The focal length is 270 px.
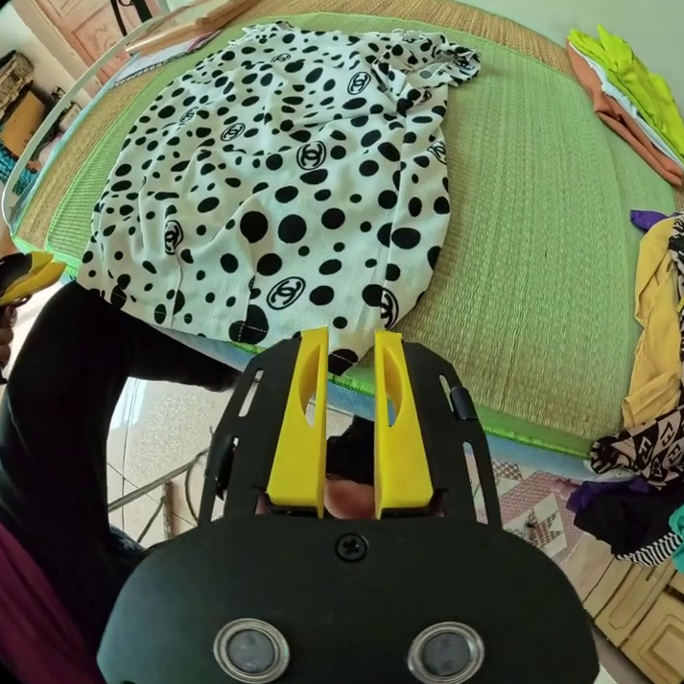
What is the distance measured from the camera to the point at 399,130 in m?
0.225

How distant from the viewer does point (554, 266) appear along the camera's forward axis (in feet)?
0.694

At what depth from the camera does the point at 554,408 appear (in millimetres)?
189

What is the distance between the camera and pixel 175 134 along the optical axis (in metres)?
0.257

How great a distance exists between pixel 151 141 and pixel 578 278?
584mm

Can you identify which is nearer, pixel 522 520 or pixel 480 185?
pixel 480 185

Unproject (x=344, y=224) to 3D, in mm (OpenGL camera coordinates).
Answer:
(2, 104, -224)

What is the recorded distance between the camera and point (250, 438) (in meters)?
0.072

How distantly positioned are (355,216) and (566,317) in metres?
0.225

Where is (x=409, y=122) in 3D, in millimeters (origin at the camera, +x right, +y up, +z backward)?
(73, 245, -232)

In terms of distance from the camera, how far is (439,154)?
221mm

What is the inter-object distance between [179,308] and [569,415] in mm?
381

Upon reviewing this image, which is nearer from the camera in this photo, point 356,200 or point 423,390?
point 423,390

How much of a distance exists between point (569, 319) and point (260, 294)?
292 millimetres

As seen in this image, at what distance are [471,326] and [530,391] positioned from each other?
3.15 inches

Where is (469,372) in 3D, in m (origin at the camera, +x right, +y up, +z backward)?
(0.105, -0.025, -0.203)

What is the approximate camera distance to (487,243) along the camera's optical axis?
0.221 m

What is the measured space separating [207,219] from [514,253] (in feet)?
1.006

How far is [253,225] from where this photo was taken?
0.739 feet

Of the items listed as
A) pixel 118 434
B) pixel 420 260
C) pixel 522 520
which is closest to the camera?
pixel 420 260

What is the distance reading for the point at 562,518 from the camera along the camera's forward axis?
23.42 inches

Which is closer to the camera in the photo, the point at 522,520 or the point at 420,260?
the point at 420,260

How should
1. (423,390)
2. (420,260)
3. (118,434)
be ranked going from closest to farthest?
(423,390) → (420,260) → (118,434)
